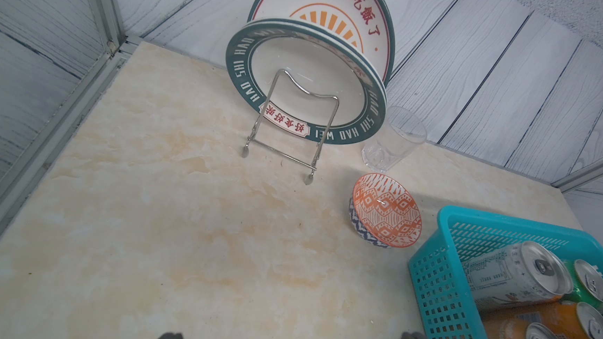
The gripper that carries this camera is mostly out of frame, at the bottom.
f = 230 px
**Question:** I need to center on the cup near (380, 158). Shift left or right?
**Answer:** right

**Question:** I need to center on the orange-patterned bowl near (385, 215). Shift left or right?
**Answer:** right

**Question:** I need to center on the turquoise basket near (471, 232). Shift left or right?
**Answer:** right

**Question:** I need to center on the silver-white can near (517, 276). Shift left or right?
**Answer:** right

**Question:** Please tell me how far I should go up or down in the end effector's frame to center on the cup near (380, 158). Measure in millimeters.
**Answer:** 33 millimeters down

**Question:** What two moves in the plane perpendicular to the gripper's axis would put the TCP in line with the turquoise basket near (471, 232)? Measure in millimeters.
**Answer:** 277 millimeters to the right; 103 millimeters down

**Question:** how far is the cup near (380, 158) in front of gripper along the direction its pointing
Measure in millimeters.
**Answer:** roughly 351 millimeters

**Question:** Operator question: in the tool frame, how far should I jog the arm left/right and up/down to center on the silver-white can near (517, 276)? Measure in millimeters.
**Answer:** 286 millimeters to the right; 114 millimeters down

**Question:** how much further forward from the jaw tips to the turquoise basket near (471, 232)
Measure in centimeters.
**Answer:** roughly 23.1 centimeters

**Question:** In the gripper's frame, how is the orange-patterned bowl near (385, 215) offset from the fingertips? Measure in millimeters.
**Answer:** 167 millimeters to the right; 101 millimeters down; 275 millimeters forward

